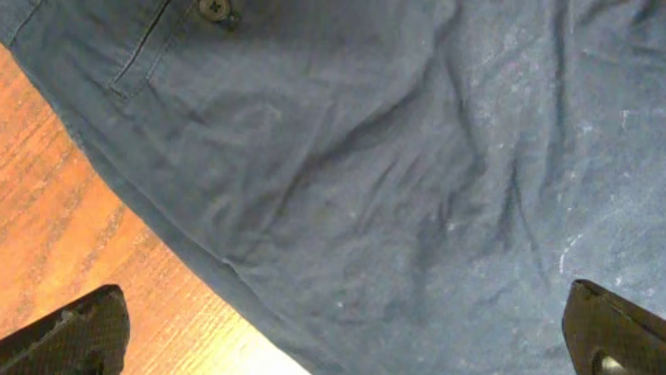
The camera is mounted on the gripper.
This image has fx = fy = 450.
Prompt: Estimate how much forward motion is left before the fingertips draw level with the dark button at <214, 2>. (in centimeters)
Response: 17.4 centimeters.

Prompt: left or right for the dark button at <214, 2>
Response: Left.

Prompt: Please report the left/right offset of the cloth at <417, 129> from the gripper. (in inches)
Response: Right by 1.6 inches.

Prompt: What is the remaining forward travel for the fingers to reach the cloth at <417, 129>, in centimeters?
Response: 16.0 centimeters.

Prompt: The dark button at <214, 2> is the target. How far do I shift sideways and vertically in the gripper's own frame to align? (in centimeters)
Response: Left by 6.9 centimeters and up by 4.8 centimeters.

